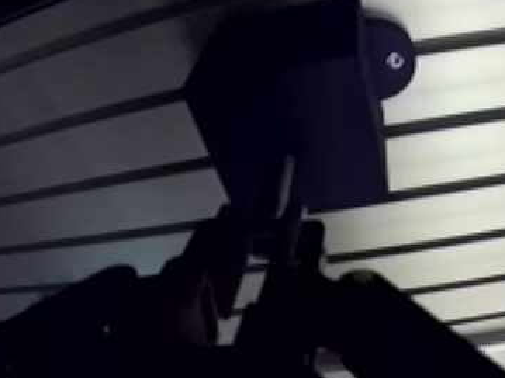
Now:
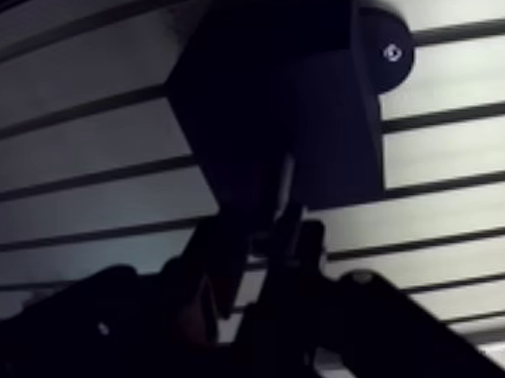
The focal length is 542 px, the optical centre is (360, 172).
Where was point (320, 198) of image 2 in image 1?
[323, 200]
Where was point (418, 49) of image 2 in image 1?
[419, 58]
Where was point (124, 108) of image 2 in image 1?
[137, 113]
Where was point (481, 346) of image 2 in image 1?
[482, 346]
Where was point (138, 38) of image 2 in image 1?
[153, 45]
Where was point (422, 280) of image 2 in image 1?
[424, 281]
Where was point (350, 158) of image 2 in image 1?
[357, 157]
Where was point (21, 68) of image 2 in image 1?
[37, 73]
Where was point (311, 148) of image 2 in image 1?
[320, 148]
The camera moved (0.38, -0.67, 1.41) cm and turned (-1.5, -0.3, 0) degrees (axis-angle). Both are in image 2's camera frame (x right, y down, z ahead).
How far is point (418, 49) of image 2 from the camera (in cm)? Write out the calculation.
In image 1: (419, 58)
Lens distortion: small
Corrected for the turn = (419, 58) rotated by (1.5, 0.3, 0) degrees = (422, 43)
Parallax in y = 43 - 49 = -6 px, too small to triangulate
Depth by eye ≈ 26.4 cm
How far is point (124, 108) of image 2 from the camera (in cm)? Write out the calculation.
In image 1: (137, 113)
Lens distortion: too large to triangulate
Depth by eye ≈ 28.4 cm
